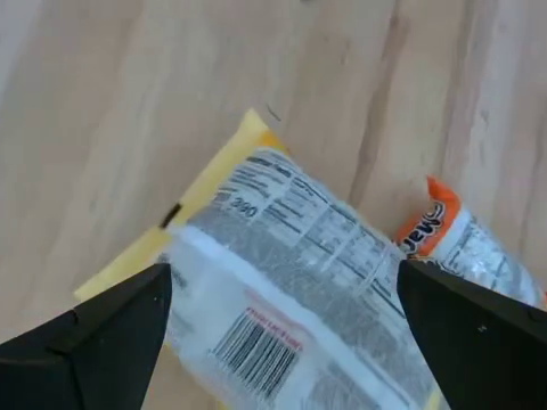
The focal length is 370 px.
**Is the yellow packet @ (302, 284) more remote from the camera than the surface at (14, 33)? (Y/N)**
N

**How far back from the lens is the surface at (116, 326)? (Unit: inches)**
2.8 inches

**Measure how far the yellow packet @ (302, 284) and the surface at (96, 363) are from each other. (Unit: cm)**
9.4 centimetres

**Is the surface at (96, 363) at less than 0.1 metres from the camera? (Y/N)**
Y

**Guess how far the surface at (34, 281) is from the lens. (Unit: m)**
0.163 metres

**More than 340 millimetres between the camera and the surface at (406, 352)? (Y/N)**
N

